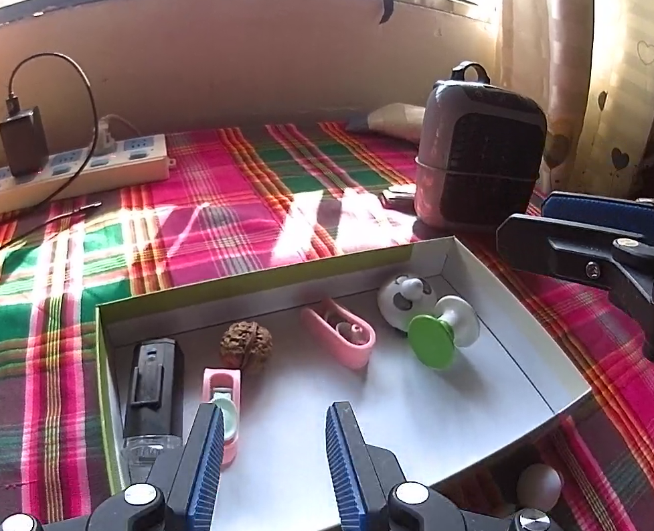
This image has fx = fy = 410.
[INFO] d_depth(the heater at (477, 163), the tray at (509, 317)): 2.7in
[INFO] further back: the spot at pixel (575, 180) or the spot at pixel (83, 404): the spot at pixel (575, 180)
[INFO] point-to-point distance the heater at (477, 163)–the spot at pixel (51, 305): 13.3in
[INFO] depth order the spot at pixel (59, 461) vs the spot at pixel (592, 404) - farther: the spot at pixel (592, 404)
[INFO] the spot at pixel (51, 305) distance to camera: 9.2in
